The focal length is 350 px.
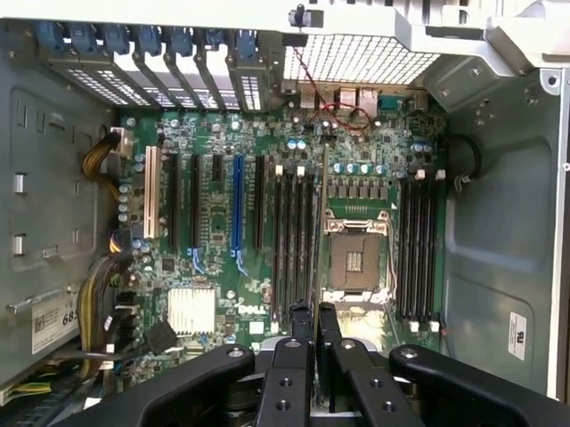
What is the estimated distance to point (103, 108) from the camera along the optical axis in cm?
31.9

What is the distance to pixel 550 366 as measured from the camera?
0.20 m

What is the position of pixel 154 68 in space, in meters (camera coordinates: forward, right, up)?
(0.243, -0.091, 0.104)

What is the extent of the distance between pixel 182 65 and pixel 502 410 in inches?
9.86

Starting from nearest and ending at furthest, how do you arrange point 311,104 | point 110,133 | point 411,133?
point 110,133 < point 311,104 < point 411,133

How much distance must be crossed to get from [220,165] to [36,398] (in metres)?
0.25

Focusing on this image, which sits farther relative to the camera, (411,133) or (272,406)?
(411,133)

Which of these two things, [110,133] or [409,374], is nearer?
[409,374]

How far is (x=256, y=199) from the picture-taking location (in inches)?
13.39

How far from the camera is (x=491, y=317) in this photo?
27.6 cm

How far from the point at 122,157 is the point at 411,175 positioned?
0.28 metres

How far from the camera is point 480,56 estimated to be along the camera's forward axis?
0.703 feet

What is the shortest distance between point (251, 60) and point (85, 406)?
297mm

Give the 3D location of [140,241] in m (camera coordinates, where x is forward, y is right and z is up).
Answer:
(0.332, -0.137, -0.023)

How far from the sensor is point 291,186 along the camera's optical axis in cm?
34.1

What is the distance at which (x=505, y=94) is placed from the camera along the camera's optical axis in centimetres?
24.0

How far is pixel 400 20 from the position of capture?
7.87 inches

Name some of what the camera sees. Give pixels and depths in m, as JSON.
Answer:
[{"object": "empty processor socket", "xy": [355, 258], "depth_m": 0.347}]
